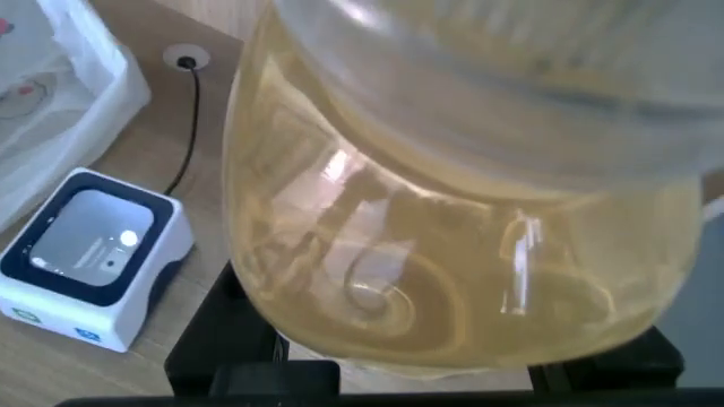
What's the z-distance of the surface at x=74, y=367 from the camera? About 10.5 in.
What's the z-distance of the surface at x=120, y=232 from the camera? About 11.1 in.
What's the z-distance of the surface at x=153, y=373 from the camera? About 10.8 in.
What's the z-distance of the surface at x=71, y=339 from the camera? About 10.9 in.
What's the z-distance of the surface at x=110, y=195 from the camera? About 11.6 in.
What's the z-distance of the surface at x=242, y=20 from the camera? About 18.5 in.
